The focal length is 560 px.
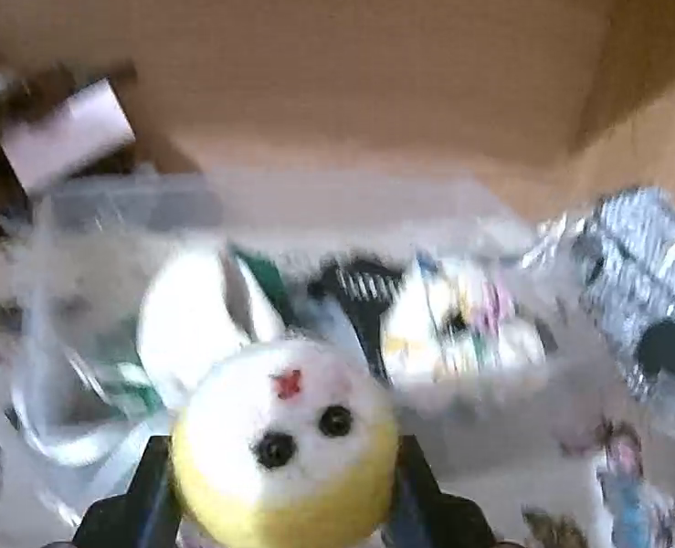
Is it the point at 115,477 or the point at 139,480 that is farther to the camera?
the point at 115,477

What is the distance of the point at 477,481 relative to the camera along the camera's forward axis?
0.240 meters

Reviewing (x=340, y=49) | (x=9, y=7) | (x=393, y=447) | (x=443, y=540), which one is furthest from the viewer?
(x=340, y=49)

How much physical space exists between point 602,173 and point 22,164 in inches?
19.65

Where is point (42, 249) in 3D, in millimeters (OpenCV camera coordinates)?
(-121, -11, 209)

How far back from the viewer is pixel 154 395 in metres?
0.211

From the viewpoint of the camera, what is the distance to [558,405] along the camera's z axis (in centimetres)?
24.3

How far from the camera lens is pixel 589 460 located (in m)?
0.269

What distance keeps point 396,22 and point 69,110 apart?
9.98 inches

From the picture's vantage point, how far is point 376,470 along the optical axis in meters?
0.100

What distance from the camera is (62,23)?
31.0 cm

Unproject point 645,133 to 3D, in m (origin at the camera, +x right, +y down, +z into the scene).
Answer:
(0.288, -0.133, 0.457)

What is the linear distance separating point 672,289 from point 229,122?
1.095 ft

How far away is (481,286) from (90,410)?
19.0 cm

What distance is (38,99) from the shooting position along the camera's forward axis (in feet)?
0.890

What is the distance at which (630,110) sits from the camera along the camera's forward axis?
1.536 ft

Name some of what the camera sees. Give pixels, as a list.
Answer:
- clear plastic bin (504, 399)

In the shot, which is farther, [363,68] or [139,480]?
[363,68]
